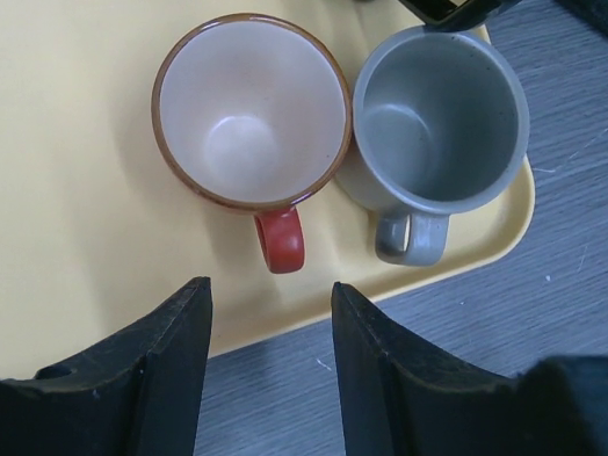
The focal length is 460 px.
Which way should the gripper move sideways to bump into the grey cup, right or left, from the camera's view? Right
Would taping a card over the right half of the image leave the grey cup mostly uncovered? No
